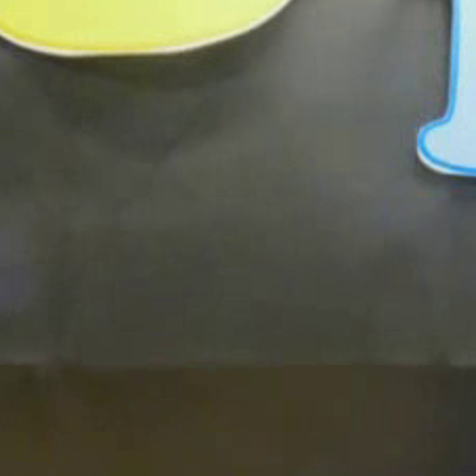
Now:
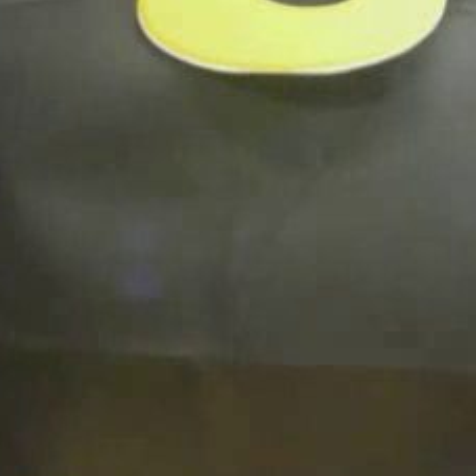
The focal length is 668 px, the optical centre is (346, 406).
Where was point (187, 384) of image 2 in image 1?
[34, 392]
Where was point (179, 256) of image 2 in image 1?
[18, 254]
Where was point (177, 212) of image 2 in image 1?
[15, 207]
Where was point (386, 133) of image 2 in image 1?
[240, 114]
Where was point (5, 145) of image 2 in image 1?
out of view
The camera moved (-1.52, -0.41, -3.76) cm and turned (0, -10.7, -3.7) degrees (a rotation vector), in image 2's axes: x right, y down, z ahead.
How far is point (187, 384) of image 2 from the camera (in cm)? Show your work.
Match in image 1: (34, 392)
Lens distortion: too large to triangulate
Depth ≈ 59.5 cm
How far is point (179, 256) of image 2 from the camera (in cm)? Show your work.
Match in image 1: (18, 254)
Lens distortion: too large to triangulate
Depth ≈ 56.9 cm
